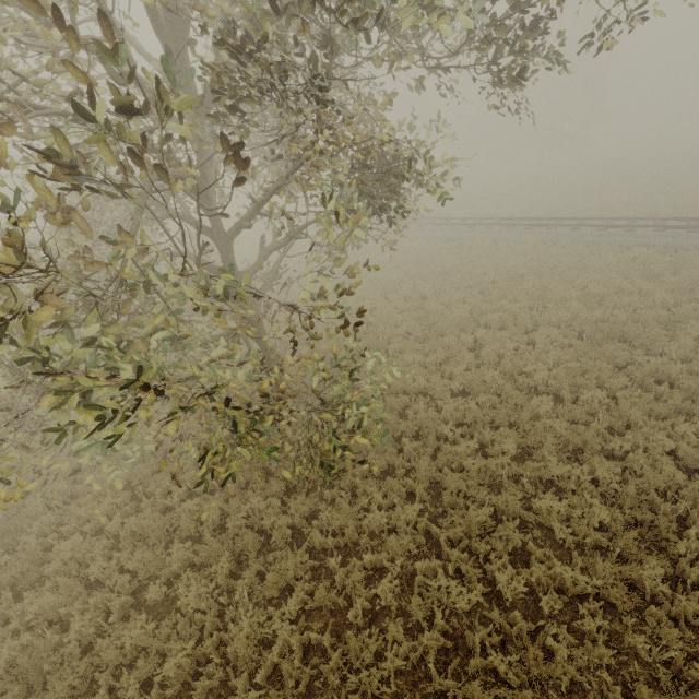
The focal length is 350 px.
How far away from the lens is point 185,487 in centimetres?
870

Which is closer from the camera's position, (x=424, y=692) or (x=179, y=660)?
(x=424, y=692)

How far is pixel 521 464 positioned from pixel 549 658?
347 centimetres

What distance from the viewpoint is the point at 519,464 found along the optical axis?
7641mm

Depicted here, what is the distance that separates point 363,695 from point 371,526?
8.20 ft

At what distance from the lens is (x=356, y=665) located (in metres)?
5.49

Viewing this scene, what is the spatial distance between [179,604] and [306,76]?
331 inches

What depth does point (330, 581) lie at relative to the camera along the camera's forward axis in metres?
6.59

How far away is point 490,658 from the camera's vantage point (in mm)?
4984

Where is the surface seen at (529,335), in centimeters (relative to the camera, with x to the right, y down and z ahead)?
(625, -47, 1215)

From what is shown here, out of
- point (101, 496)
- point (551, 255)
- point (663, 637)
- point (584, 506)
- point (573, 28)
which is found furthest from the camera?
point (573, 28)

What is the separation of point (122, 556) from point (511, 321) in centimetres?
1339

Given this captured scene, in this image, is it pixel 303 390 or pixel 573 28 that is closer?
pixel 303 390

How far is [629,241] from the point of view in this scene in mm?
17609

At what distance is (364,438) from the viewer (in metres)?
4.89

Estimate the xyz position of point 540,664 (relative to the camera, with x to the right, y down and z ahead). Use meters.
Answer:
(2.71, 4.47, 4.96)

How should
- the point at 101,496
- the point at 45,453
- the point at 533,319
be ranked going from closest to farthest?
the point at 45,453 → the point at 101,496 → the point at 533,319

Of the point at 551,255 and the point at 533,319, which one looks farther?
the point at 551,255

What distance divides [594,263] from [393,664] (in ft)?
56.4
